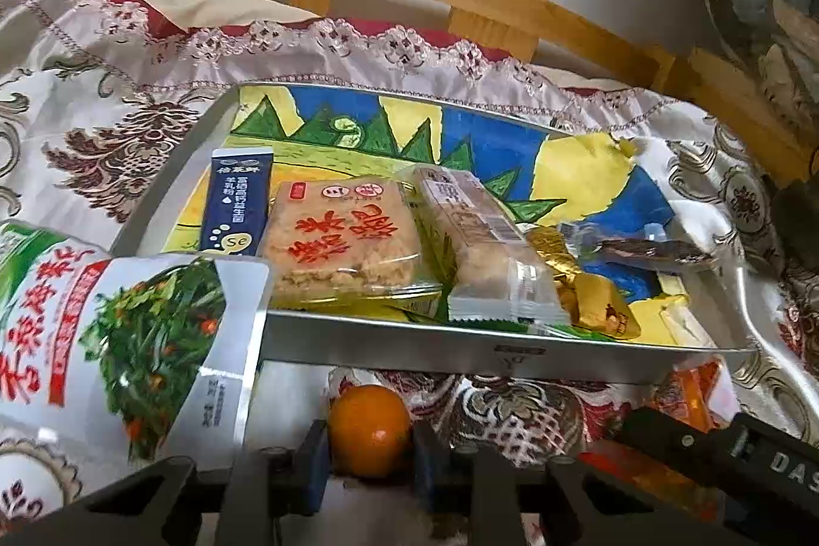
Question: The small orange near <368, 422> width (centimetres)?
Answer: Around 2.6 centimetres.

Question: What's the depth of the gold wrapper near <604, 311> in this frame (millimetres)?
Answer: Around 208 millimetres.

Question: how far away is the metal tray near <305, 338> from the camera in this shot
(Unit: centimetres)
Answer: Around 17.6 centimetres.

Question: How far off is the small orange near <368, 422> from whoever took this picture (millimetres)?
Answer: Around 137 millimetres.

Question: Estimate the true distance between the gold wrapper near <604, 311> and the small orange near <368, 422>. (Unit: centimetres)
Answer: Around 14.7 centimetres.

